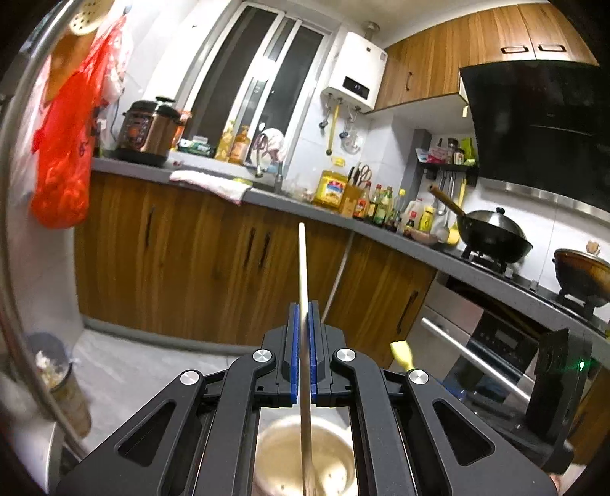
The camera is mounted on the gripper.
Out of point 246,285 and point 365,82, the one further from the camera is point 365,82.
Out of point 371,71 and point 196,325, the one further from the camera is point 371,71.
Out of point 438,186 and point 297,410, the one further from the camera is point 438,186.
